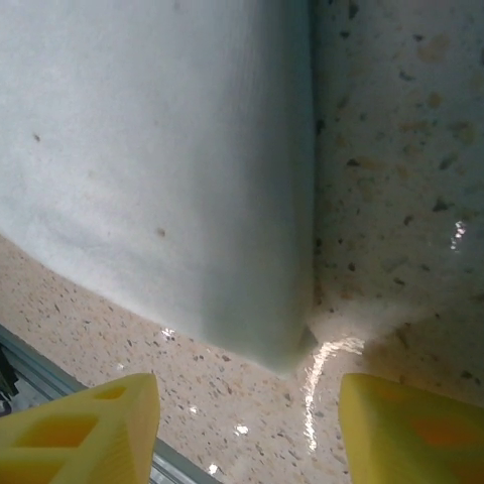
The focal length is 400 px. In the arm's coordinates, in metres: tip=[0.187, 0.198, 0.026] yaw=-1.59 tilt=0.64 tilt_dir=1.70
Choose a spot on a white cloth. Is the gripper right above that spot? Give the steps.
White cloth: pixel (130, 138)
Going straight down, the gripper lands at: (270, 367)
Offset right in the picture ≈ -0.036 m
Offset up in the picture ≈ 0.053 m
Picture right, in the arm's axes = (cos(yaw), sin(yaw)) = (cos(-1.59), sin(-1.59)) = (-0.019, -1.000)
Picture up, in the arm's axes = (-sin(yaw), cos(yaw)) = (1.000, -0.019)
Move = offset right × picture right + offset up × picture up = -0.036 × (-0.019, -1.000) + 0.053 × (1.000, -0.019) = (0.054, 0.035) m
New position = tip + move = (0.187, 0.198) + (0.054, 0.035) = (0.241, 0.233) m
Distance to move = √(0.054² + 0.035²) = 0.064 m
Lined up (within 0.02 m)? 0.064 ≥ 0.02, so no
